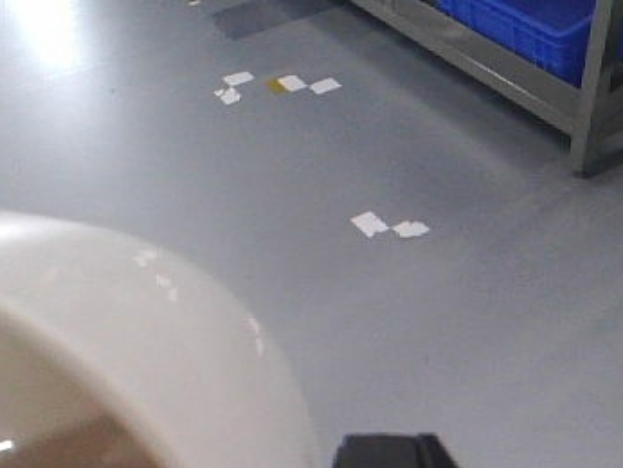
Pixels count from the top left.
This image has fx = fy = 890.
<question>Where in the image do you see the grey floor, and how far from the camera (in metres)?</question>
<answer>600,380, 1.35 m</answer>
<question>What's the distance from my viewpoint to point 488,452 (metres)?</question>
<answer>1.26</answer>
